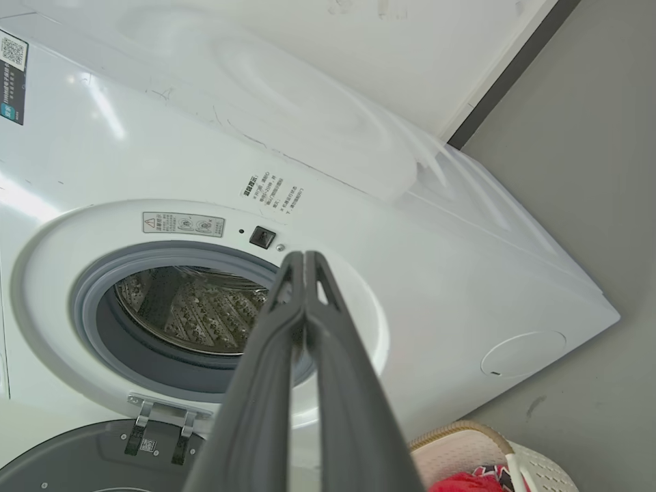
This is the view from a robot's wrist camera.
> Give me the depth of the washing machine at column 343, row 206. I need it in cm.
30.7
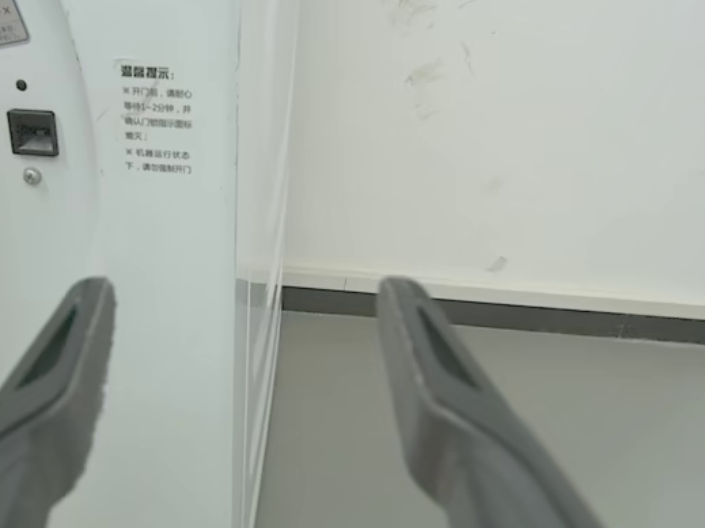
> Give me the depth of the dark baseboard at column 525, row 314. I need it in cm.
102.0
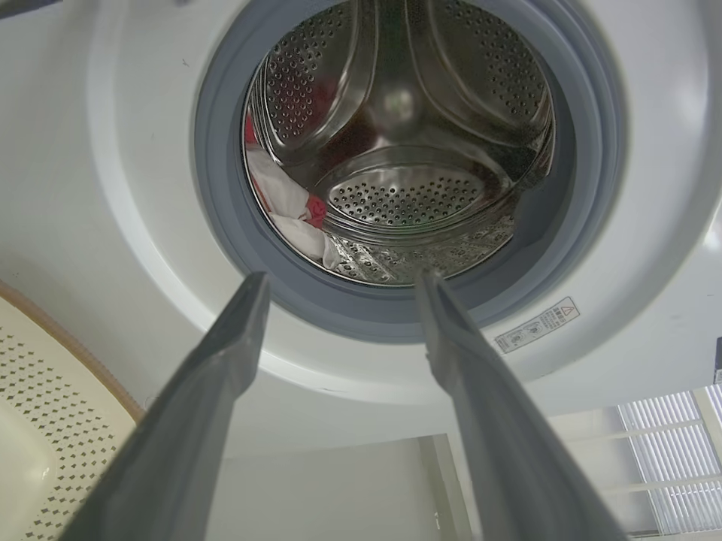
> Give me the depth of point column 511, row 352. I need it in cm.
39.6
